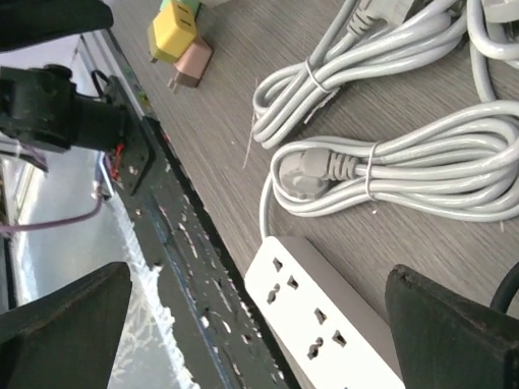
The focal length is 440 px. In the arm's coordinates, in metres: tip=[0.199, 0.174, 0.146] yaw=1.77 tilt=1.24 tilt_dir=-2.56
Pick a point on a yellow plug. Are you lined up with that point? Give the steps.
Yellow plug: at (174, 25)
Where the gripper would land, going straight down: (439, 286)
Error right in the picture ≈ -0.207 m
Error up in the picture ≈ 0.242 m
Picture right, in the arm's axes = (cos(yaw), sin(yaw)) = (cos(1.77), sin(1.77)) = (-0.198, 0.980)
Picture up, in the arm's axes = (-sin(yaw), cos(yaw)) = (-0.980, -0.198)
Move = error right · picture right + error up · picture up = -0.207 · (-0.198, 0.980) + 0.242 · (-0.980, -0.198) = (-0.196, -0.251) m
New position = tip + move = (0.199, 0.174) + (-0.196, -0.251) = (0.003, -0.077) m
Distance to move = √((-0.196)² + (-0.251)²) = 0.318 m
Lined up (within 0.02 m)? 0.318 ≥ 0.02, so no
